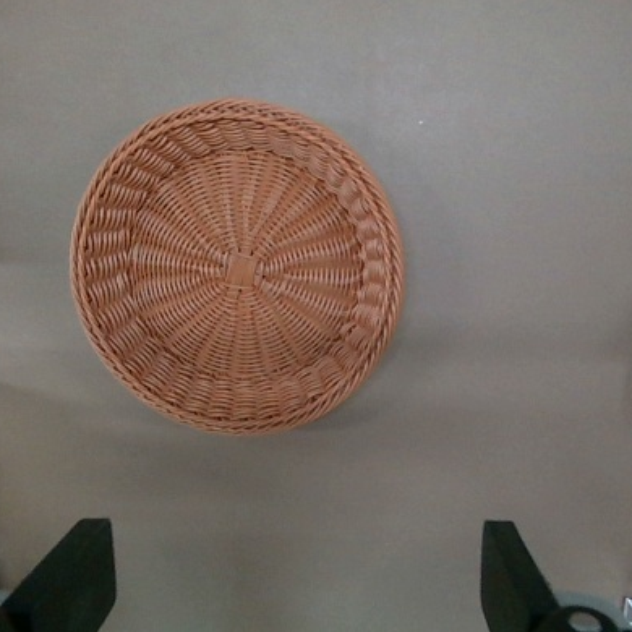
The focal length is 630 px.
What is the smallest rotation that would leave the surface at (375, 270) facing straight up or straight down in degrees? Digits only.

55

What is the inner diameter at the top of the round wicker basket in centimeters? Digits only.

27.4

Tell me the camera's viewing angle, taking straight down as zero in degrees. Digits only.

11

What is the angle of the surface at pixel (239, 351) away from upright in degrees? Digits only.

89

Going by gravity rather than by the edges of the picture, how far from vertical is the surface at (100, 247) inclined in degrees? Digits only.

33

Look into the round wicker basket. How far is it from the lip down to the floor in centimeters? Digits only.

4.3

